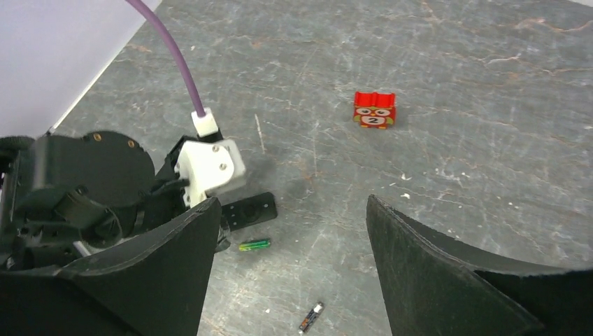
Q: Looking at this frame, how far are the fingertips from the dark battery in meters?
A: Something like 0.279m.
